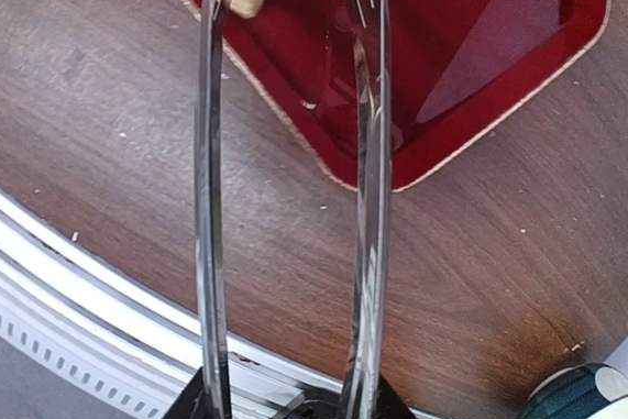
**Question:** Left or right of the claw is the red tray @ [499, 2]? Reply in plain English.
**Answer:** The red tray? right.

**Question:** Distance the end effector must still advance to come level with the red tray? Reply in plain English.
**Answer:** 4 inches ahead.

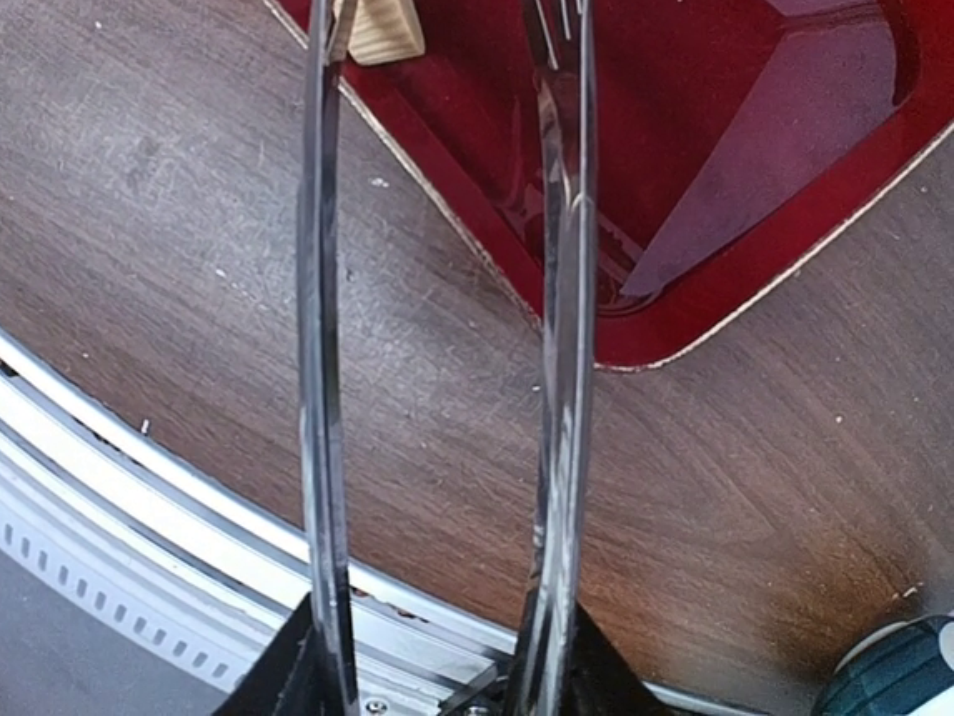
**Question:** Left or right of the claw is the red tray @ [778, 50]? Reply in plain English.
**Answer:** The red tray? right.

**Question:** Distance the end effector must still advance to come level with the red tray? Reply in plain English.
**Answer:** 3 inches ahead.

